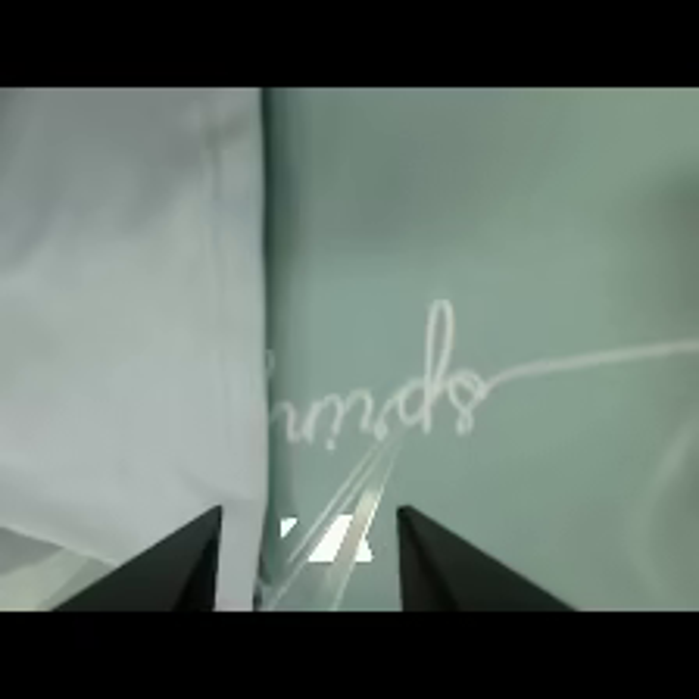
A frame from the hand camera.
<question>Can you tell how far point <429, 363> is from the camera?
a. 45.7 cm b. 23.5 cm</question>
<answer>b</answer>
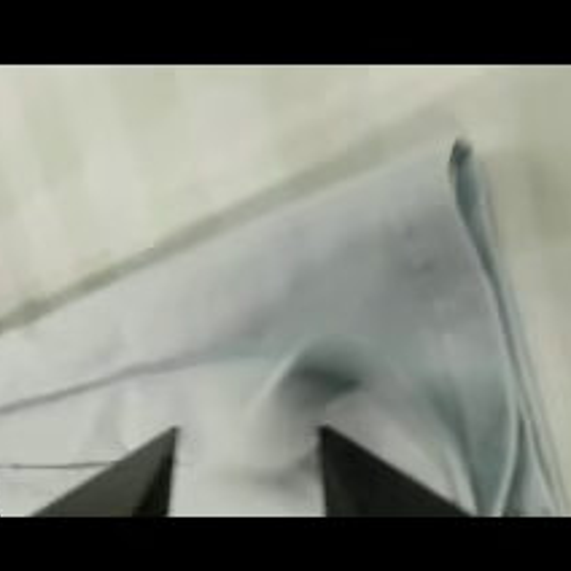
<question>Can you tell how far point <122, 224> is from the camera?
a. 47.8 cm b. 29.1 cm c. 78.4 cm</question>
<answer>b</answer>
